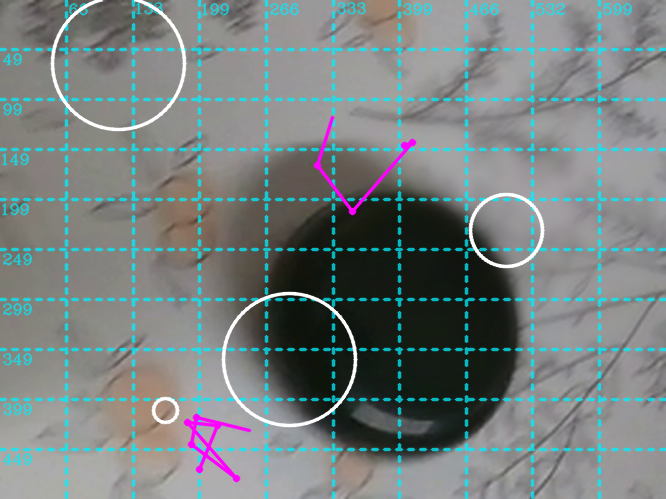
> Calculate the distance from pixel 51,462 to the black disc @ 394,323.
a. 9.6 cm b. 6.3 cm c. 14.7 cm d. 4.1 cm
b
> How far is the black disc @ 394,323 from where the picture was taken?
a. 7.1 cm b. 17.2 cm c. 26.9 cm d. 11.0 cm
b
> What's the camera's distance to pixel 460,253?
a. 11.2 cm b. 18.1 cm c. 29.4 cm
b
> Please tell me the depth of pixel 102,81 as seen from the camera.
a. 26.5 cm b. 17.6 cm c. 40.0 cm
b
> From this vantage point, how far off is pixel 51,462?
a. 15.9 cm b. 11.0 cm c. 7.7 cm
a
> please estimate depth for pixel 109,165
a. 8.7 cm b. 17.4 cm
b
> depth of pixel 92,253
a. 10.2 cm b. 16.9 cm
b
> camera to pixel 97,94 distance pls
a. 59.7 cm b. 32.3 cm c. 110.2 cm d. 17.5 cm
d
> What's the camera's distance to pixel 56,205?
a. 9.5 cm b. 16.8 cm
b
